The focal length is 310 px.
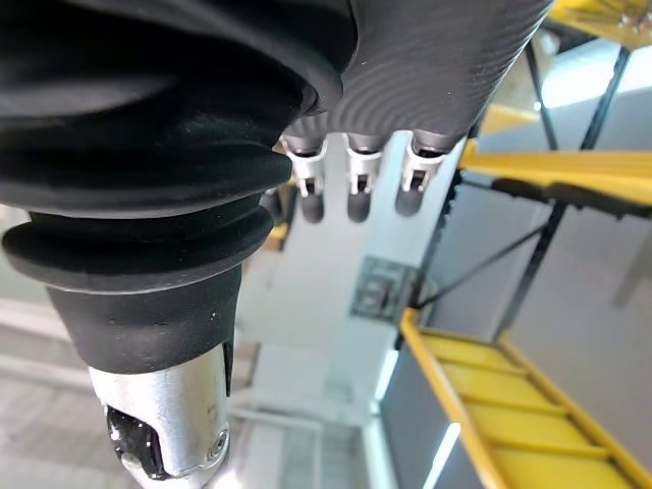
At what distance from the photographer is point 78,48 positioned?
38mm

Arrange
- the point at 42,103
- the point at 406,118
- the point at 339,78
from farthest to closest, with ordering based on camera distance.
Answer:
1. the point at 406,118
2. the point at 339,78
3. the point at 42,103

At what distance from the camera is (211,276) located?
67mm

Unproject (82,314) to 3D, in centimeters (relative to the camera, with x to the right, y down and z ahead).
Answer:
(-5.1, 1.2, 6.5)

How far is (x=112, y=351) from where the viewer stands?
0.072 m

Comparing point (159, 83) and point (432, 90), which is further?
point (432, 90)

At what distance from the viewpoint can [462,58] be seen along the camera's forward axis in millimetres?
60

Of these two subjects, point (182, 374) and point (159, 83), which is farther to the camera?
point (182, 374)

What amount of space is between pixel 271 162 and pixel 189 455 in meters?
0.091

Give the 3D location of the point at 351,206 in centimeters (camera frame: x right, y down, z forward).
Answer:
(2.0, -3.2, 18.9)

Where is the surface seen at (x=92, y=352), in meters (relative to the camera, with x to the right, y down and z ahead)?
(-0.055, 0.023, 0.073)

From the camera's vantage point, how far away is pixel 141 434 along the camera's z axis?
0.087m

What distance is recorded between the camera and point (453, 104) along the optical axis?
2.98 inches

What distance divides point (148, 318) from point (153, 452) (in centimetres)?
4.9

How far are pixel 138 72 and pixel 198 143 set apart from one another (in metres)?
0.013

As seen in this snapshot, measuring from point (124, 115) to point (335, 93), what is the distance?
3.9 centimetres

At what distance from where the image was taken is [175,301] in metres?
0.069

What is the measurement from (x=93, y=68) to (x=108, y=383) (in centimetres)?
7.4

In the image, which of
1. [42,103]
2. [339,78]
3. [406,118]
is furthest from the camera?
[406,118]

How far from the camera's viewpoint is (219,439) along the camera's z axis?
10.0cm

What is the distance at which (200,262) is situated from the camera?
2.36 inches
